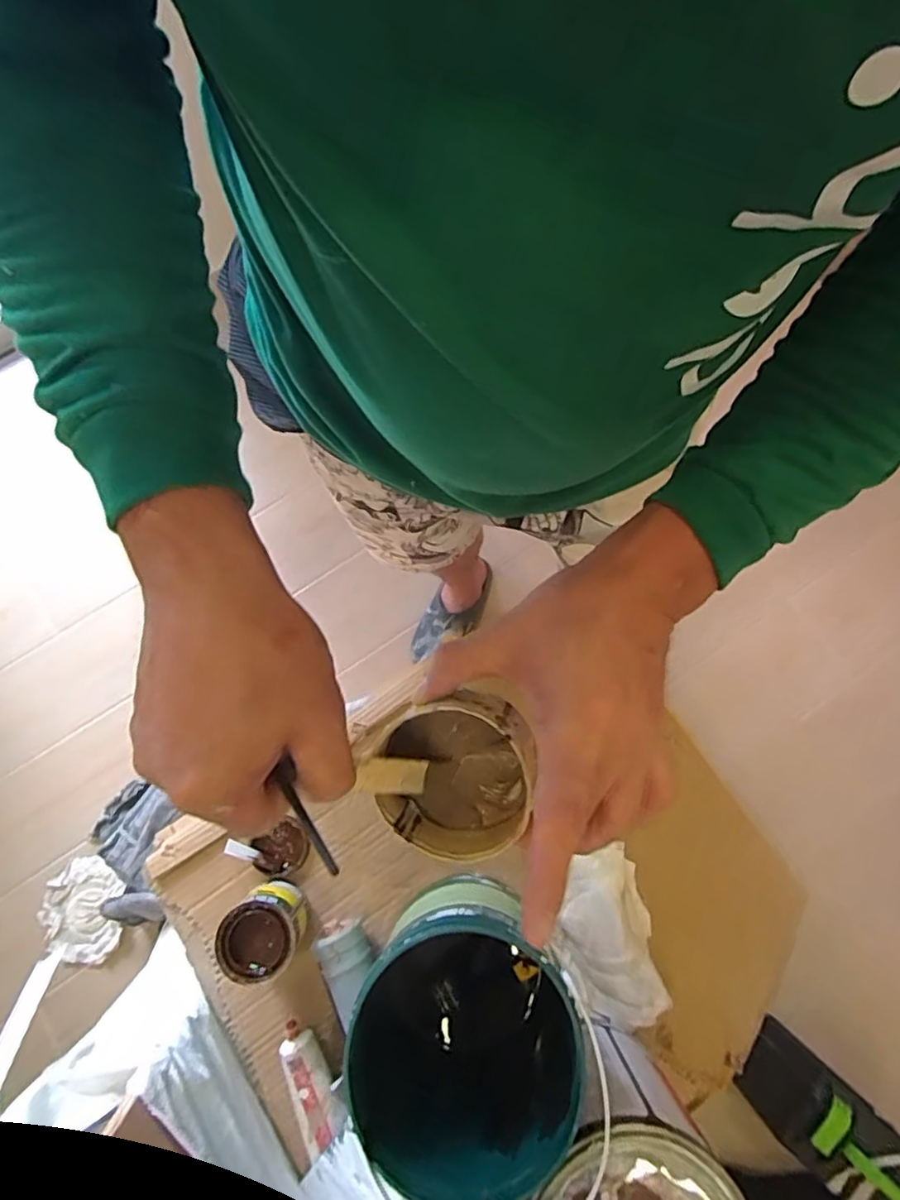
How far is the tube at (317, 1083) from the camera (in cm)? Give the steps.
Opposite edges: (288, 1022), (329, 1146)
Real size ≈ 12.5 cm
Size in the image = √((329 - 288)² + (1146 - 1022)²) = 131 px
Focal length ≈ 610 px
Depth = focal length · real size / size in the image = 610 · 12.5 / 131 = 58.2 cm
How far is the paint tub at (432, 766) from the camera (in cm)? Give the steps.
Opposite edges: (419, 672), (419, 851)
Real size ≈ 10.0 cm
Size in the image = 851 - 672 = 179 px
Depth = focal length · real size / size in the image = 610 · 10.0 / 179 = 34.1 cm
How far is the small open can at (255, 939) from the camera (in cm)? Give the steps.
Opposite edges: (263, 883), (263, 983)
Real size ≈ 9.7 cm
Size in the image = 983 - 883 = 100 px
Depth = focal length · real size / size in the image = 610 · 9.7 / 100 = 59.2 cm
